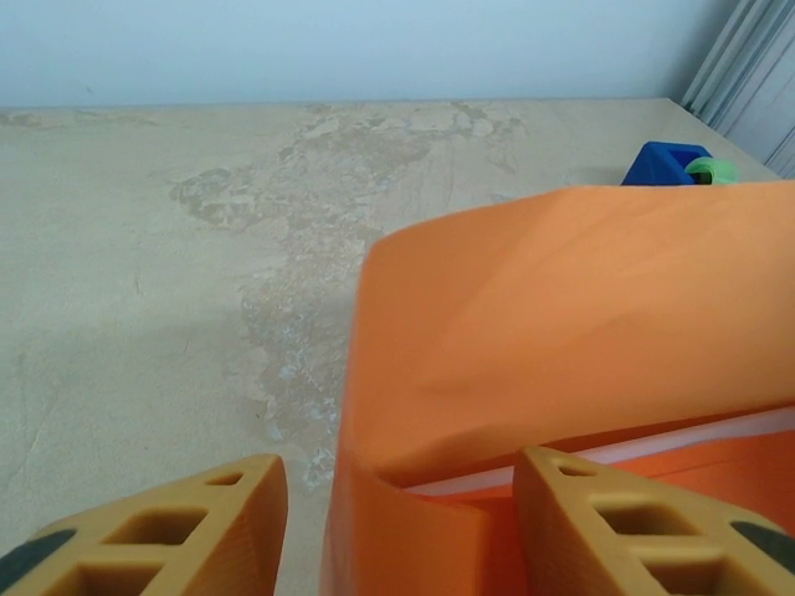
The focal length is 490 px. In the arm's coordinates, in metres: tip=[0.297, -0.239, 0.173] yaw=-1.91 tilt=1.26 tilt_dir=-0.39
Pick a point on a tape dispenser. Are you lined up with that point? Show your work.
Tape dispenser: at (671, 163)
Spot straight below the gripper: below the image
Offset right in the image ≈ 0.240 m
Offset up in the image ≈ 0.319 m
Image right, in the arm's axes = (cos(yaw), sin(yaw)) = (cos(-1.91), sin(-1.91)) = (-0.333, -0.943)
Image up, in the arm's axes = (-sin(yaw), cos(yaw)) = (0.943, -0.333)
Move = offset right × image right + offset up × image up = 0.240 × (-0.333, -0.943) + 0.319 × (0.943, -0.333) = (0.221, -0.333) m
Target = tip + move = (0.297, -0.239) + (0.221, -0.333) = (0.518, -0.572) m
Length of the move = √(0.221² + (-0.333)²) = 0.400 m
Lined up (within 0.02 m)? 0.400 ≥ 0.02, so no
